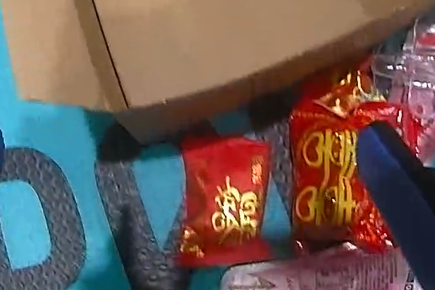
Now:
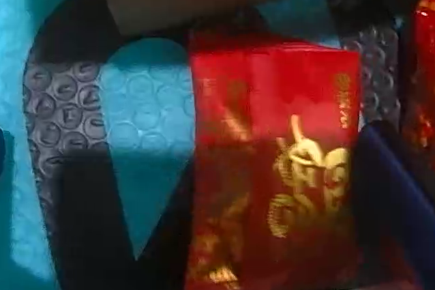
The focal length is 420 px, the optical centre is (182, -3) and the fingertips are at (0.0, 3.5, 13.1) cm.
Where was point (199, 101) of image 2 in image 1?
[185, 173]
